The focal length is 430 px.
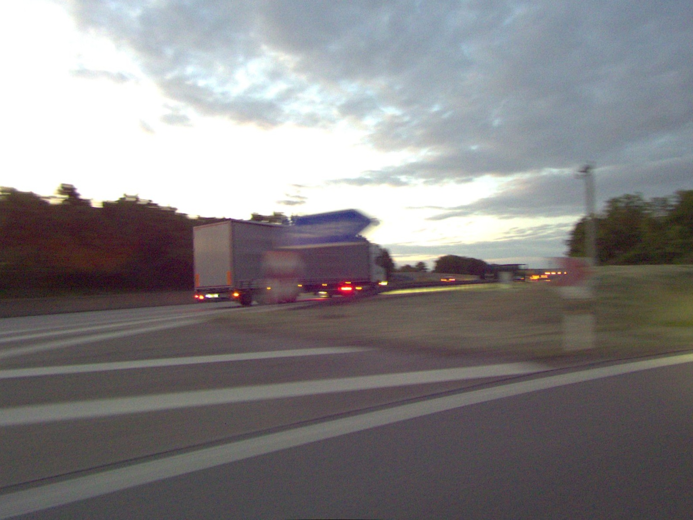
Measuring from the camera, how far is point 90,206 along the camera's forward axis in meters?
54.6

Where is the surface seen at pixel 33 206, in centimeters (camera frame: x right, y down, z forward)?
(-3691, -612, 4953)

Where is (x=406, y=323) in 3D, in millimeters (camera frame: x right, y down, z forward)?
(1517, 1560, 10906)

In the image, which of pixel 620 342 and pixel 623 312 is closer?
pixel 620 342

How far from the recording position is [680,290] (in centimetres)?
1424

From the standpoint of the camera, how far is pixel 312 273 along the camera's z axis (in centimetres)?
2443

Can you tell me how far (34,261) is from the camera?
46.5 meters

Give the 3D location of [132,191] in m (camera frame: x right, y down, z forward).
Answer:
(-32.51, -9.94, 64.15)

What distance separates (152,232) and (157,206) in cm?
1255

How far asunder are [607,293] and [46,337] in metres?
14.7

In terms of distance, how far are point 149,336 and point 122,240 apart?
2142 inches

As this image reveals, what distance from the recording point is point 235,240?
1929 cm

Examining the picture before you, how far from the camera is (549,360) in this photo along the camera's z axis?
7224 millimetres

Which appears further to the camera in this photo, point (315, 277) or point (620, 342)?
point (315, 277)

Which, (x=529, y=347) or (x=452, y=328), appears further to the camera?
(x=452, y=328)

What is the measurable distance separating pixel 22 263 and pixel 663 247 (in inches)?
3668

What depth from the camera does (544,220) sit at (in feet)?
26.3

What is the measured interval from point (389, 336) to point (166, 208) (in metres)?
69.6

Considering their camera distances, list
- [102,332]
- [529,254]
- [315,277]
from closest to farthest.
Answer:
[529,254] < [102,332] < [315,277]

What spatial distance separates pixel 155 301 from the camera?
2775cm

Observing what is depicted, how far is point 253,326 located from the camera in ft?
32.5

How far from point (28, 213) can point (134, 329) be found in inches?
1984

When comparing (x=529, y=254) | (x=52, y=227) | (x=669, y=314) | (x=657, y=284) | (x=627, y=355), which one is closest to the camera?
(x=627, y=355)
